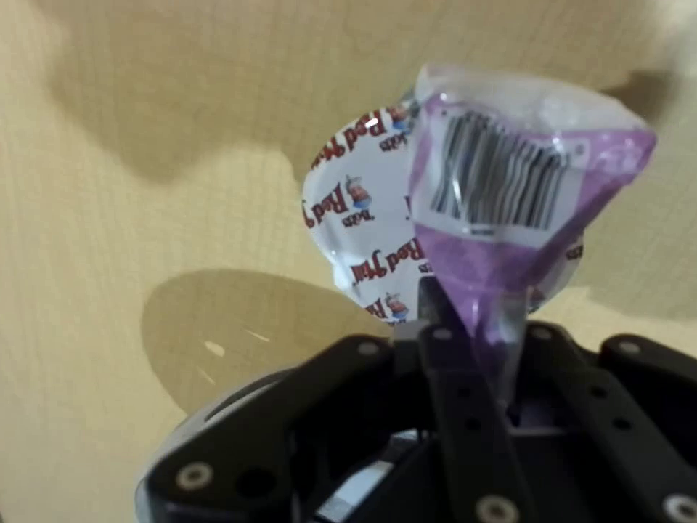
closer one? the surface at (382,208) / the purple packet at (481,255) purple packet at (481,255)
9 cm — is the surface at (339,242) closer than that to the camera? no
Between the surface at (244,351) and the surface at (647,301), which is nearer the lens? surface at (647,301)
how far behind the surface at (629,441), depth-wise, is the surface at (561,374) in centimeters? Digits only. 2.4
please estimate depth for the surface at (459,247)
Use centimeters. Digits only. 13.5
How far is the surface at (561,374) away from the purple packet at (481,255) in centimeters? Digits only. 3.6
